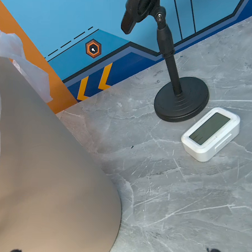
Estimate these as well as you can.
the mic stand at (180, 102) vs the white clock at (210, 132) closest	white clock
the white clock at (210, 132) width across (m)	0.06
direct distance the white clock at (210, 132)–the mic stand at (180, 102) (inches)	4
